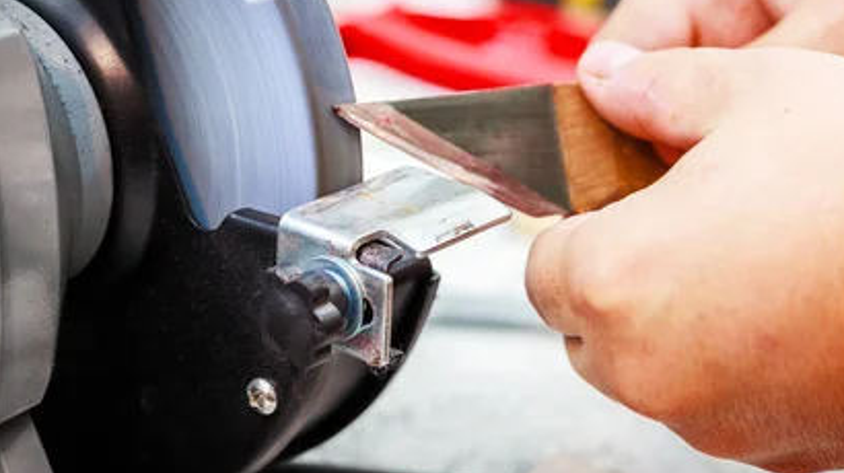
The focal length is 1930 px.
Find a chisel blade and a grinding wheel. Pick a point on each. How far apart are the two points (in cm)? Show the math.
Chisel blade: at (517, 147), depth ≈ 73.8 cm
Grinding wheel: at (231, 66), depth ≈ 69.7 cm
Offset across the image ≈ 10.6 cm
Depth offset = 73.8 - 69.7 = 4.1 cm
Distance = √(offset across the image² + depth offset²) = √(10.6² + 4.1²) = 11.4 cm
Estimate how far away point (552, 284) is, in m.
0.676
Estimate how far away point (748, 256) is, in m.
0.633
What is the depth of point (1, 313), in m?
0.646
